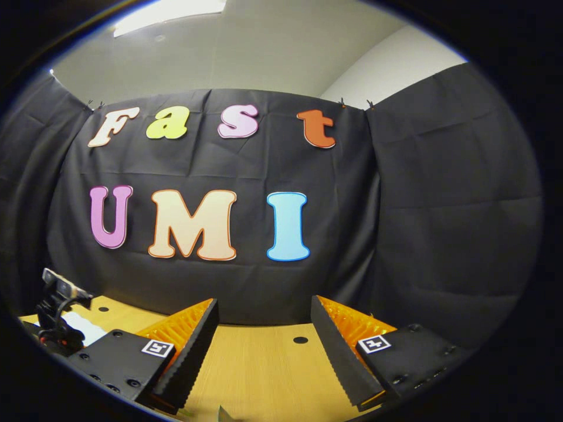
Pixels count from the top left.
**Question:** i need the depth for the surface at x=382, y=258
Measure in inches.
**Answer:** Estimated at 31.4 inches.

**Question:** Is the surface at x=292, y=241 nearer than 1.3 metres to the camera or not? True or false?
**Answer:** True

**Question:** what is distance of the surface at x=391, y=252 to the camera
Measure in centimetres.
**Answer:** 75.7 centimetres or so.

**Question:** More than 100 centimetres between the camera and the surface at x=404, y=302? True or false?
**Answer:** False

